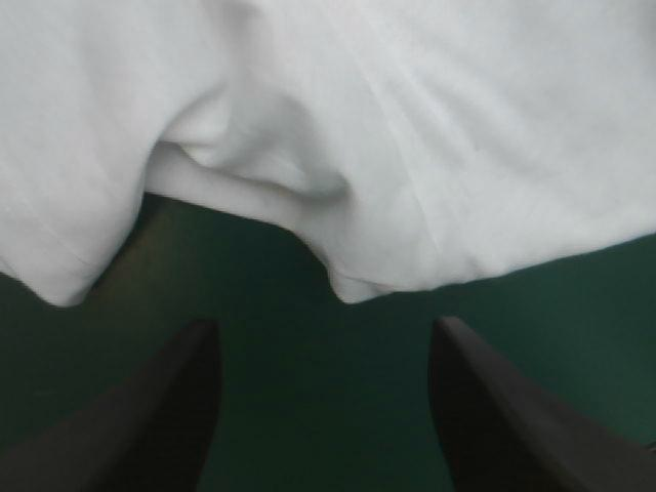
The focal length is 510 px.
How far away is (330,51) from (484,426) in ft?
0.377

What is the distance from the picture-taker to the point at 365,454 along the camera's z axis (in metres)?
0.201

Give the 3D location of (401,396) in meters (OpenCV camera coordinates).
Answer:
(0.030, 0.067, 0.194)

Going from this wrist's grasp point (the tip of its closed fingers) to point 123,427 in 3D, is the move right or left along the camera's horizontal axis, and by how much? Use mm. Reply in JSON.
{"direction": "left", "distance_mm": 30}

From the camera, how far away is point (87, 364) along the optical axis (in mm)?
188

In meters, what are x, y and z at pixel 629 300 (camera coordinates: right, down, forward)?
(0.110, 0.029, 0.185)

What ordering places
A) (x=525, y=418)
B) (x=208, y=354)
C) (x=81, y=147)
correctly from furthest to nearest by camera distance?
(x=81, y=147)
(x=208, y=354)
(x=525, y=418)

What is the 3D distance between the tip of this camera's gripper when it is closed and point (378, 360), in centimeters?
7.5

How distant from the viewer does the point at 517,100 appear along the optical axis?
163 millimetres

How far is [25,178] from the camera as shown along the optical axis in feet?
0.526

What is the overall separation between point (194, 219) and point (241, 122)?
3.9cm

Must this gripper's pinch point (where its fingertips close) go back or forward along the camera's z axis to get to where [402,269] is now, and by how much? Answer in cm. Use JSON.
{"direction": "forward", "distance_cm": 5.4}

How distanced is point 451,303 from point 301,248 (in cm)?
5.8

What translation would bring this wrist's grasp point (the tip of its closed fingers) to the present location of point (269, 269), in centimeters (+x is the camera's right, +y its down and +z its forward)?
(-2.1, -1.5, 5.8)

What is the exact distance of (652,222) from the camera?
0.569ft

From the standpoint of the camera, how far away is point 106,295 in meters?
0.181

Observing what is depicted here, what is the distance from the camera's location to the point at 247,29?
15.2 cm

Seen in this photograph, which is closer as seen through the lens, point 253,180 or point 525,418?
point 525,418

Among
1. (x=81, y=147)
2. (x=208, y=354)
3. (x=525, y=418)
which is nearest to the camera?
(x=525, y=418)

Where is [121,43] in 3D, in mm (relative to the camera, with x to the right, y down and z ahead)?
(-60, -53, 153)

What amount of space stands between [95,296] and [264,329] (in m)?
0.061

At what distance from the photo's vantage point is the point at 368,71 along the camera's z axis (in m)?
0.160

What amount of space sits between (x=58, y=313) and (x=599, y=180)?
0.192 m

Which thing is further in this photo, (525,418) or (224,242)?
(224,242)

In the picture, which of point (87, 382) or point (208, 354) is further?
point (87, 382)

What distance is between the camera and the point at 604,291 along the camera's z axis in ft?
0.601

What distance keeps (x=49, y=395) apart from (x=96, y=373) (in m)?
0.020
